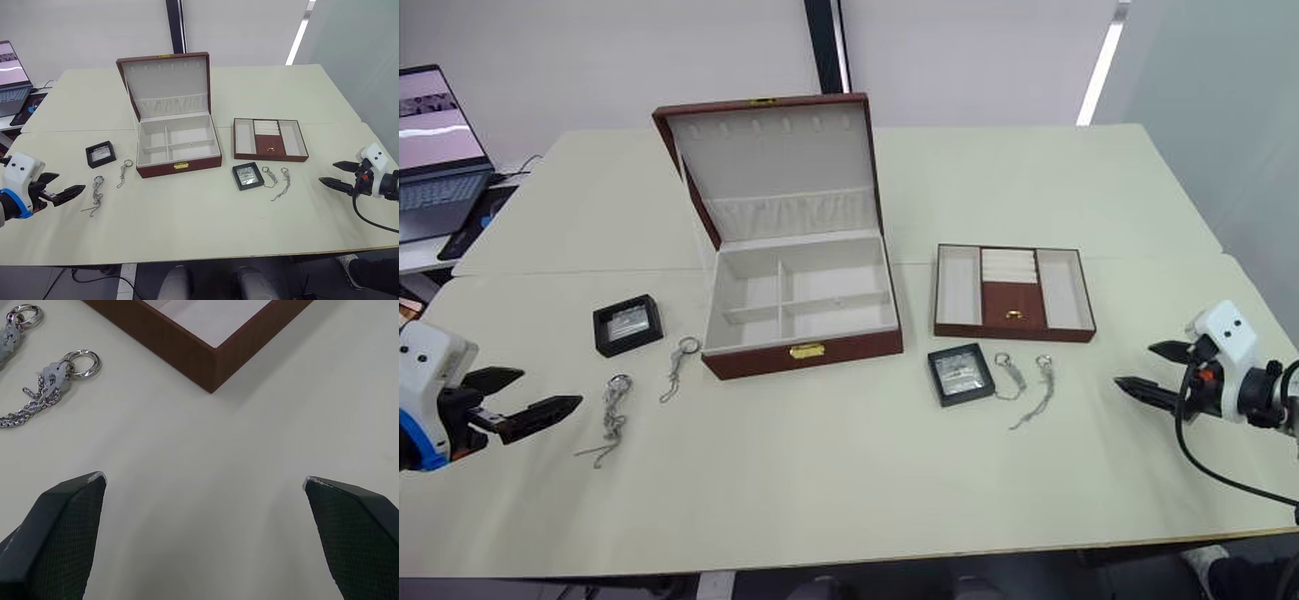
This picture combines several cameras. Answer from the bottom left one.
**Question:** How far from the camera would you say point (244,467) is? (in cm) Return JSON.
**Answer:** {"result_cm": 13.3}

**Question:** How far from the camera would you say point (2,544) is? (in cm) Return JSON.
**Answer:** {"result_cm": 5.9}

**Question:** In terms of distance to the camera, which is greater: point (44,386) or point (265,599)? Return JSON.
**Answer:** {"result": "point (44,386)"}

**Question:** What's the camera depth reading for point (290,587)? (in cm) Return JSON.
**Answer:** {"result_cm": 10.1}

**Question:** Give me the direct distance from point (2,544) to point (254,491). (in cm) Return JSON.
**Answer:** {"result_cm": 9.4}

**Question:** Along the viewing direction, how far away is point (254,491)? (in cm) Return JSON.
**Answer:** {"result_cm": 12.6}

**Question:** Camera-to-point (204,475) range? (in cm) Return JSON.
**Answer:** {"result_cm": 13.0}

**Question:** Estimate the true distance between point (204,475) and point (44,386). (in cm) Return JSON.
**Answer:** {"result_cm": 9.5}

